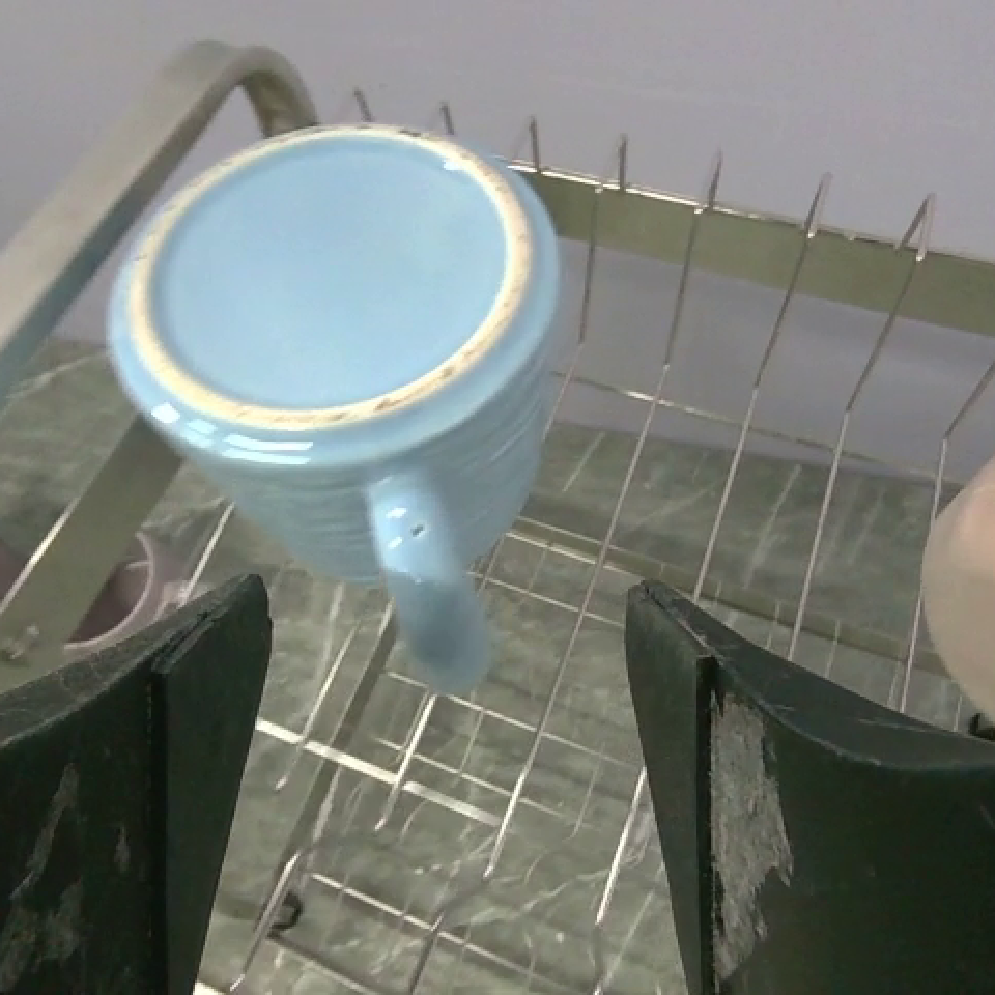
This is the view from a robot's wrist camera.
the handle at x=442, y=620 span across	16 mm
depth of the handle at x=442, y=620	174 mm
